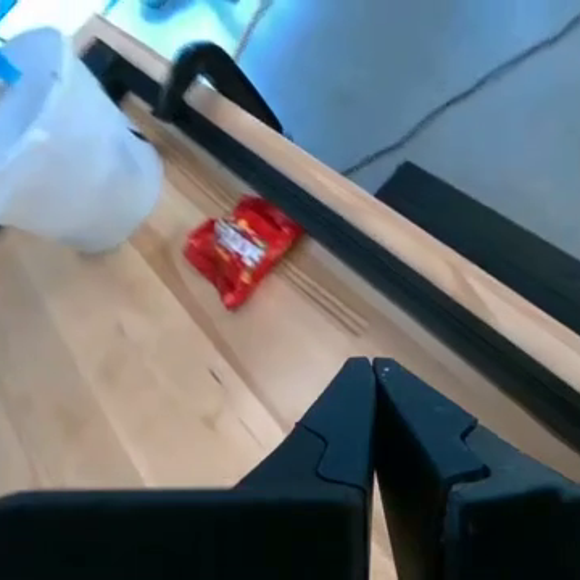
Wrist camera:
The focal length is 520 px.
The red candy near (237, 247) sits 346 mm from the camera.
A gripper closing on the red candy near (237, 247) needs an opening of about 67 mm.
